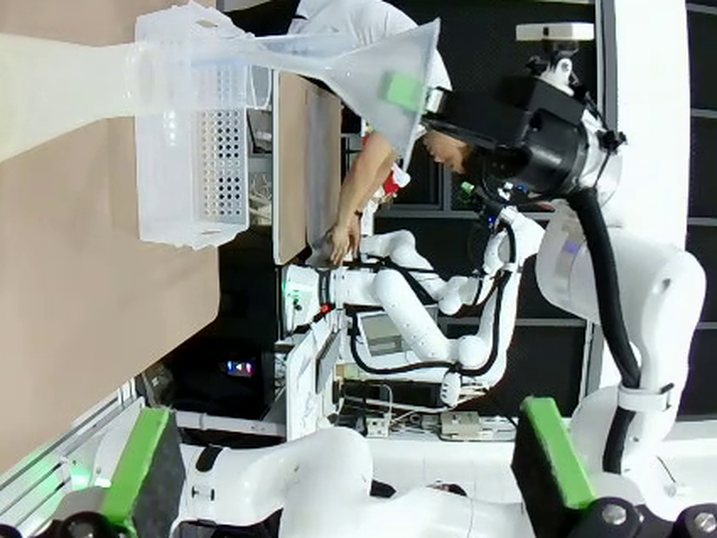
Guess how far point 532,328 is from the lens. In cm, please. 479.0
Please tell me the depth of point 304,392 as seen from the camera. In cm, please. 212.9
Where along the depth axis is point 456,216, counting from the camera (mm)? 4513
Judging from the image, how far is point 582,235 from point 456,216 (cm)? 401.1
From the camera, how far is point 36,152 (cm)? 47.8
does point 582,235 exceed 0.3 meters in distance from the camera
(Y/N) Y
